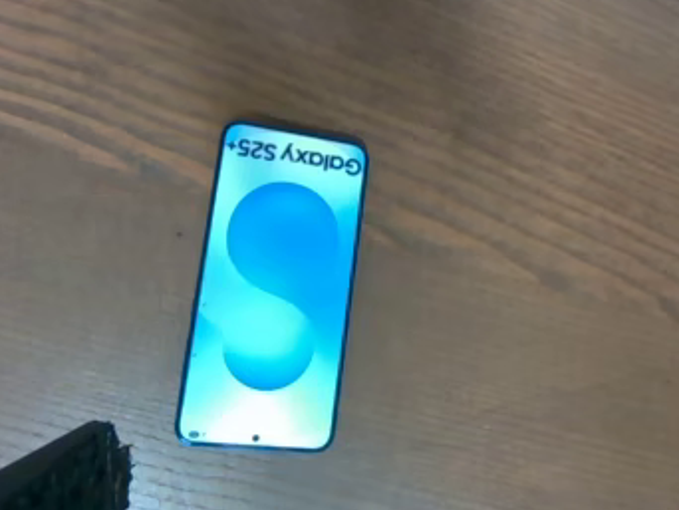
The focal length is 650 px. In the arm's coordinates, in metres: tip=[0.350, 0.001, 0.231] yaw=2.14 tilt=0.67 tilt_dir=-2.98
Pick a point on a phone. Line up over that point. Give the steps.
Phone: pixel (261, 387)
Where the gripper would land: (273, 369)
Error right in the picture: about -0.006 m
Error up in the picture: about -0.009 m
Picture right, in the arm's axes = (cos(yaw), sin(yaw)) = (cos(2.14), sin(2.14)) = (-0.539, 0.842)
Picture up, in the arm's axes = (-sin(yaw), cos(yaw)) = (-0.842, -0.539)
Move = error right * picture right + error up * picture up = -0.006 * (-0.539, 0.842) + (-0.009) * (-0.842, -0.539) = (0.011, 0.000) m
Goal = tip + move = (0.350, 0.001) + (0.011, 0.000) = (0.361, 0.001) m
Length of the move = sqrt(0.011^2 + 0.000^2) = 0.011 m
Already lined up (within 0.02 m)? 0.011 < 0.02, so yes
